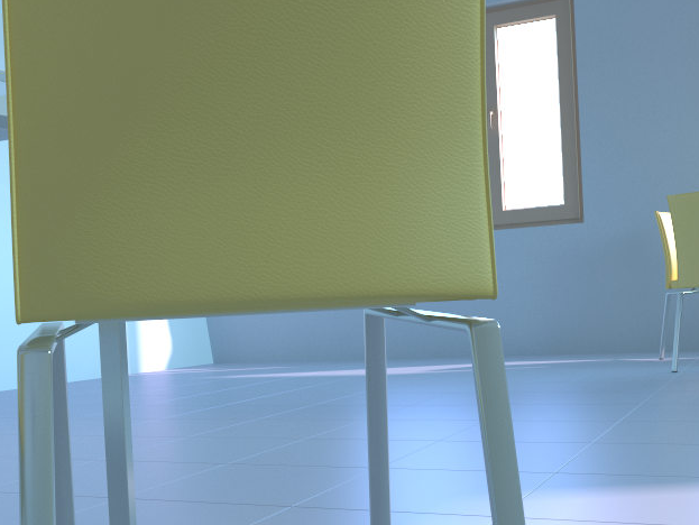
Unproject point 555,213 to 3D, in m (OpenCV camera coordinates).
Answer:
(1.14, -0.27, 5.61)

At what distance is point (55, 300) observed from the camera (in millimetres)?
691

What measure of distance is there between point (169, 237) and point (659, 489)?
1.22 m

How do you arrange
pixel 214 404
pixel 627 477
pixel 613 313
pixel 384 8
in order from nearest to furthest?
pixel 384 8 → pixel 627 477 → pixel 214 404 → pixel 613 313

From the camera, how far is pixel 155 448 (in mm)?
2437

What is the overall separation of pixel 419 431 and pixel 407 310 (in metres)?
1.72

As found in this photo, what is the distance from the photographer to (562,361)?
4.95 m

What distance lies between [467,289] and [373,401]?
16.1 inches

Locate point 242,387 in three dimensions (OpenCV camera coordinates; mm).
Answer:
(-461, 541, 4261)

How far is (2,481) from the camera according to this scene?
2.02 m

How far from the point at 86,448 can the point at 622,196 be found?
3706mm

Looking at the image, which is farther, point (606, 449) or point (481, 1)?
point (606, 449)

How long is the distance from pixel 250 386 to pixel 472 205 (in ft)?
11.9

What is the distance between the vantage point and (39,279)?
0.69 metres

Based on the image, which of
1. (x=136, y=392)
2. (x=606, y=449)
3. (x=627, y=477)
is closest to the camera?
(x=627, y=477)

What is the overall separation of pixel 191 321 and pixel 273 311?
5533 mm

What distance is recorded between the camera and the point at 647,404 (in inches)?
115

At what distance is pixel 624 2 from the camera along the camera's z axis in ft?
17.9

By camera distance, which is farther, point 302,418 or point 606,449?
point 302,418

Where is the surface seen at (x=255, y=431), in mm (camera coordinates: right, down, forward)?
(-258, 462, 2691)

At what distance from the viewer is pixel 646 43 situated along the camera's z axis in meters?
5.39

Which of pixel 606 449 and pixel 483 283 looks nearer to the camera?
pixel 483 283

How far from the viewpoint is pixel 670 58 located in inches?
210
